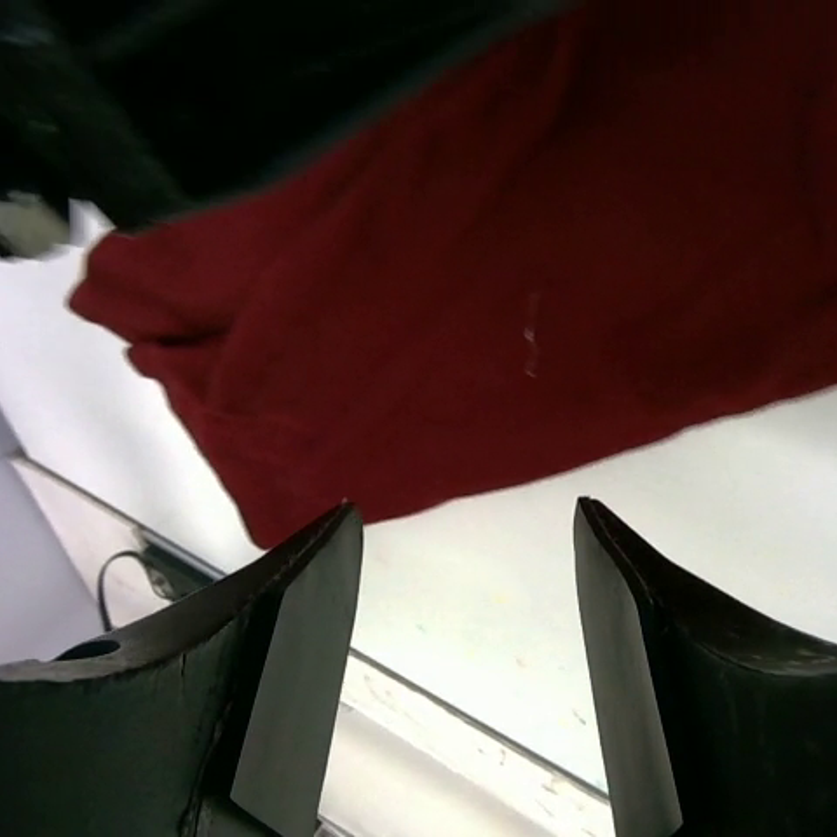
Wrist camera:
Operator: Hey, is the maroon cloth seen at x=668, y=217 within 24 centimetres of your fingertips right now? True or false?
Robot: true
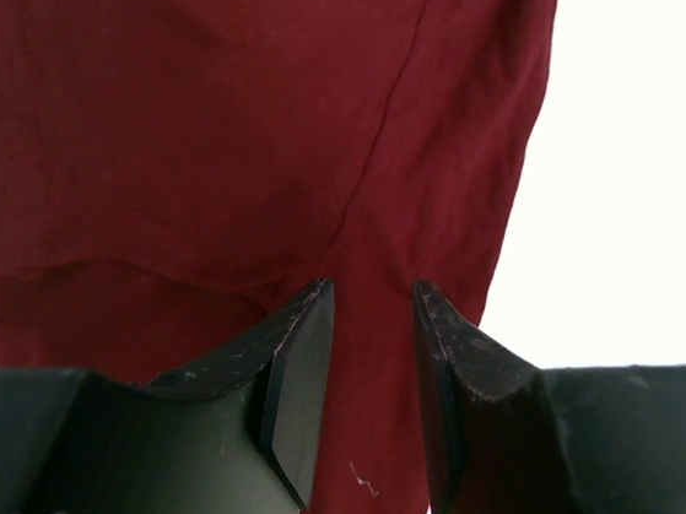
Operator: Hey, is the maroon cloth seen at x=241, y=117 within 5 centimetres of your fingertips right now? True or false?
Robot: false
